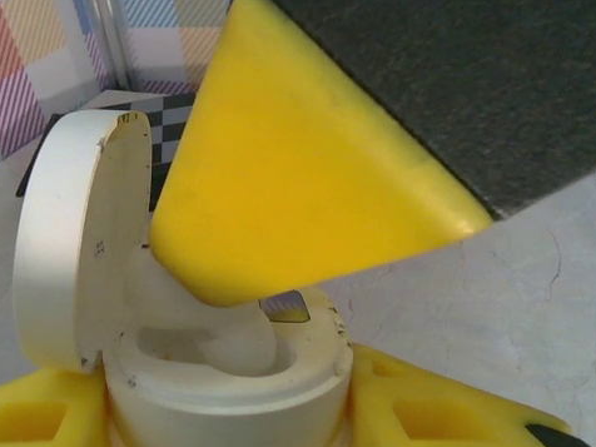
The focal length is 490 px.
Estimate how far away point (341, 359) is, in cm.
6.9
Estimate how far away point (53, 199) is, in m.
0.058
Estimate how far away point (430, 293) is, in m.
0.350
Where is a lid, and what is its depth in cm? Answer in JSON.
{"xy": [87, 202], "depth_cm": 5.8}
